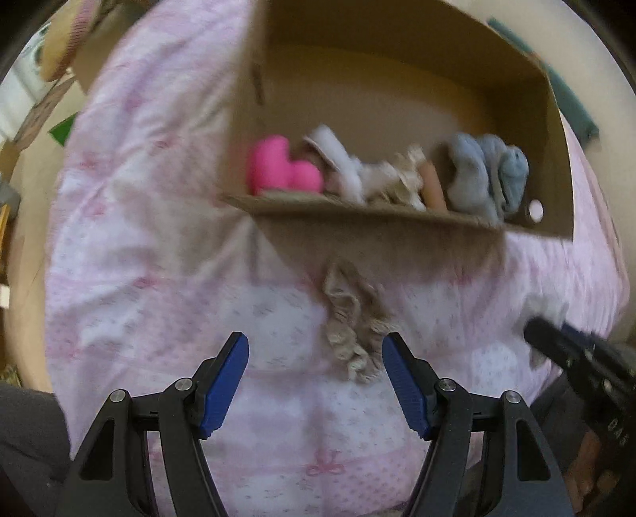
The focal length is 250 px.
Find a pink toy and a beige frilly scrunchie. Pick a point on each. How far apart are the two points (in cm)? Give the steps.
Pink toy: at (278, 169), depth ≈ 13.8 cm
Beige frilly scrunchie: at (350, 326), depth ≈ 15.8 cm
Gap in the image plane ≈ 10.8 cm
Depth gap = 15.8 - 13.8 = 2.0 cm
Distance = √(gap in the image plane² + depth gap²) = √(10.8² + 2.0²) = 11.0 cm
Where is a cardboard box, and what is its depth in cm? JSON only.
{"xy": [384, 99], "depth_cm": 18.2}
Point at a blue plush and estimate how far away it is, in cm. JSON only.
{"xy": [489, 175], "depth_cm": 16.9}
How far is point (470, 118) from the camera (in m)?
0.196
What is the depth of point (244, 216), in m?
0.170
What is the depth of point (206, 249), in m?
0.156
